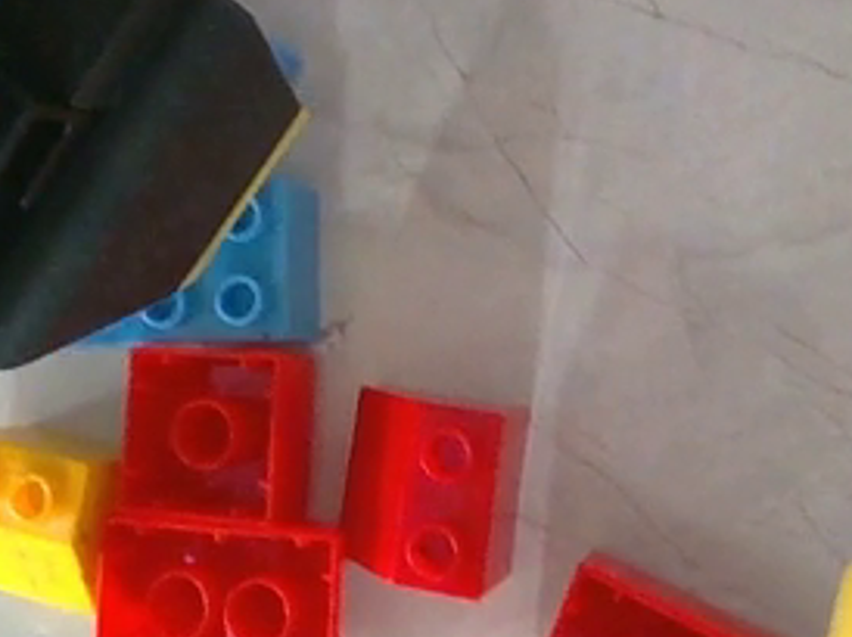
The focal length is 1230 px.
[request] If this photo were flipped top-to-bottom, on which side would the red bricks seen at (x=213, y=508) appear, left or right?
[reply] left
[request] Would the test x < width / 2 evaluate to true for the red bricks seen at (x=213, y=508)?
[reply] yes
